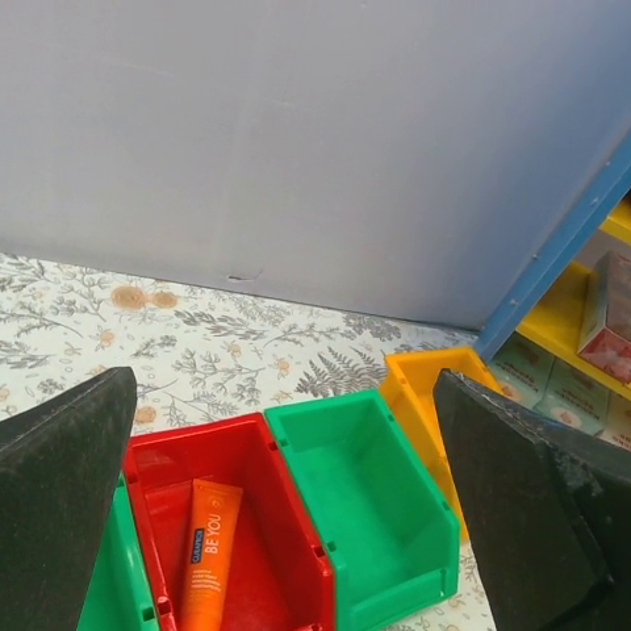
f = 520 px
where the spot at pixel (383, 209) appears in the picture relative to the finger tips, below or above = above
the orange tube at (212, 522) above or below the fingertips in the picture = below
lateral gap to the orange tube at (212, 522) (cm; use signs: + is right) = -6.2
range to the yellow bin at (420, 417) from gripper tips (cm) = 36.4
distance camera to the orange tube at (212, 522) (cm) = 41.5
